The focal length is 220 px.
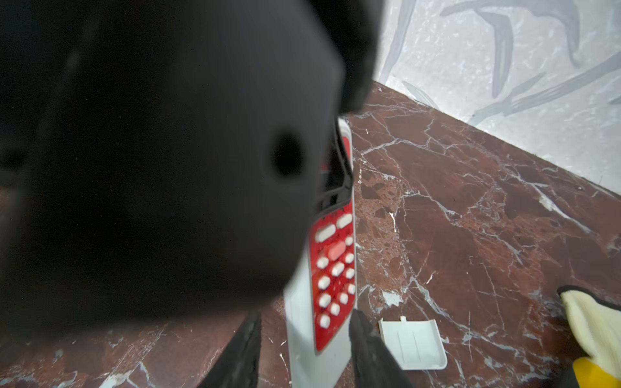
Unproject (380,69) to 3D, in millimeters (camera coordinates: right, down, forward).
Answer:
(178, -271, 502)

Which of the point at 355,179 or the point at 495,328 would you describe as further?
the point at 355,179

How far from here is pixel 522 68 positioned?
361mm

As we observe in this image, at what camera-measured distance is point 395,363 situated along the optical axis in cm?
6.5

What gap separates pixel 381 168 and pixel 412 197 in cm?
5.9

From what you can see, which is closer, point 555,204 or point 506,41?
point 555,204

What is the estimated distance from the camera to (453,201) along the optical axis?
311 millimetres

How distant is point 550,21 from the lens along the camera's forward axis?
0.319m

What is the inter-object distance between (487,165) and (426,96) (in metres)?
0.193

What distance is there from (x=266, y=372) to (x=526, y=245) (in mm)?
341

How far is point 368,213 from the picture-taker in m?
0.291

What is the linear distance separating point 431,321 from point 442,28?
0.457 m

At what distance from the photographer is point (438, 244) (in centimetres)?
27.3

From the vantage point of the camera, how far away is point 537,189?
335mm

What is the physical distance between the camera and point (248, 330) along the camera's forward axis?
3.15 inches

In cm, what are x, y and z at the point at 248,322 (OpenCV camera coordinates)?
(-2.1, 4.6, 8.4)

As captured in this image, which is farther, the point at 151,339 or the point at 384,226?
the point at 384,226
